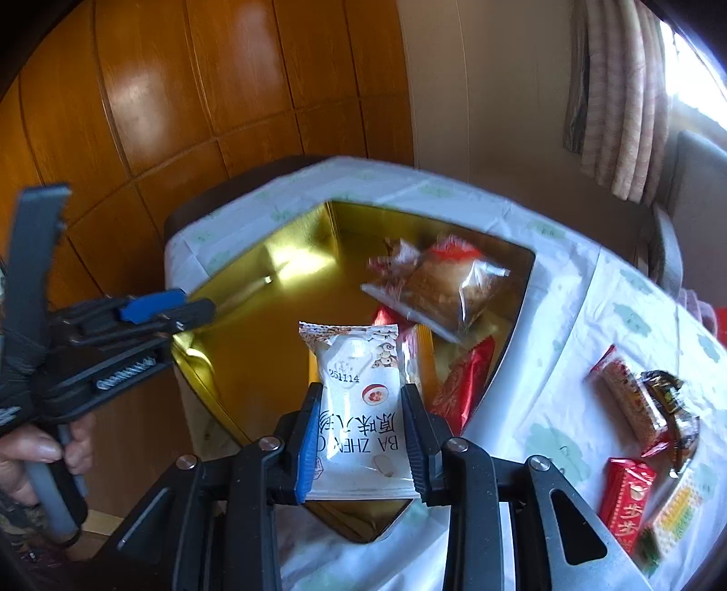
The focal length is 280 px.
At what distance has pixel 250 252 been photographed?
30.1 cm

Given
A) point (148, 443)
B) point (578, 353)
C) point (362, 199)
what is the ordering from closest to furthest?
1. point (578, 353)
2. point (362, 199)
3. point (148, 443)

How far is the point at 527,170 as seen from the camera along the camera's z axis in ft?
3.444

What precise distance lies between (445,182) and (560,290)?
0.338 meters

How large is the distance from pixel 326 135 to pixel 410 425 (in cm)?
146.8

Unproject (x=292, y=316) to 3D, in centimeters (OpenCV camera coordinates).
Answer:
(-7.3, -0.1, 28.5)

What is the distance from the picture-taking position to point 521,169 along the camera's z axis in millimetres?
1079

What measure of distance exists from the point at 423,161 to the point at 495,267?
5.540 ft

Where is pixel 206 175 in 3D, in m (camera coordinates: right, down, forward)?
(-0.657, -0.596, 0.935)

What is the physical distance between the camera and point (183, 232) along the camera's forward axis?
1.732 feet

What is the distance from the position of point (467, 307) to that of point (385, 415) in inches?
5.32

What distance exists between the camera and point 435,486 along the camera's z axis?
0.062 m

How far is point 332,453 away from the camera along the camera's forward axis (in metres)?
0.097

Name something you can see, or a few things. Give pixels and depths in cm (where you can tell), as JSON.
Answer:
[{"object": "white snack packet", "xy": [361, 400], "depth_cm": 11.0}, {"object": "red bar", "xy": [629, 500]}]

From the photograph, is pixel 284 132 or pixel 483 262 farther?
pixel 284 132

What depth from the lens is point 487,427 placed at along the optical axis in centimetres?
17.5

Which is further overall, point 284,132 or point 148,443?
point 284,132

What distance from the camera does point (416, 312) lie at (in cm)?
22.4
